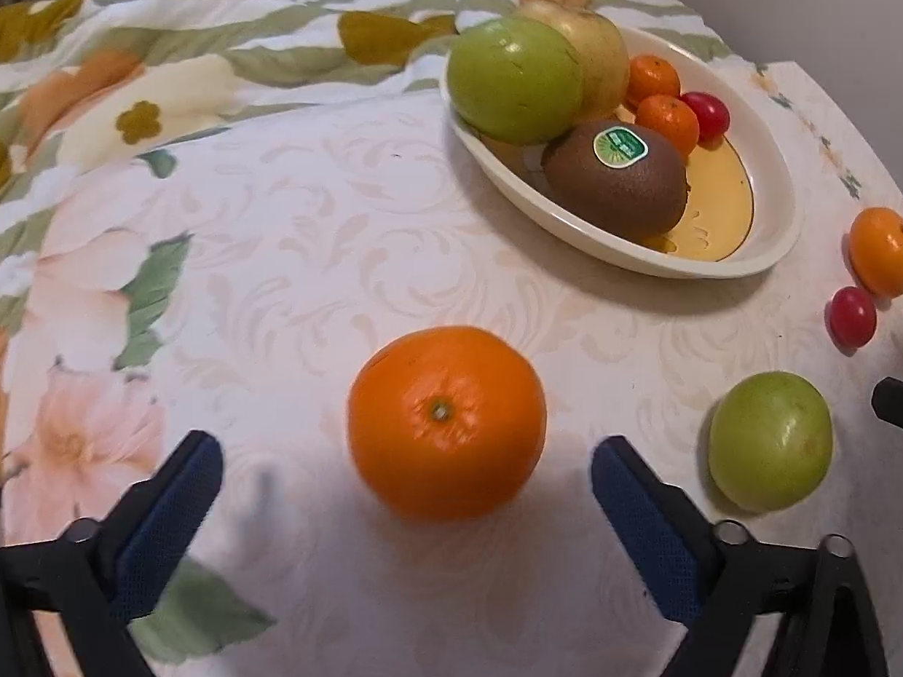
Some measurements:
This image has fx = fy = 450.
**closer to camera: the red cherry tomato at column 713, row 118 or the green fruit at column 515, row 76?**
Between the green fruit at column 515, row 76 and the red cherry tomato at column 713, row 118, the nearer to the camera turns out to be the green fruit.

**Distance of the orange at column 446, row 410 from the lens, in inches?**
The orange at column 446, row 410 sits 4.4 inches from the camera.

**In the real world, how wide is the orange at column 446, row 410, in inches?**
A grasp on the orange at column 446, row 410 requires a jaw opening of about 2.2 inches.

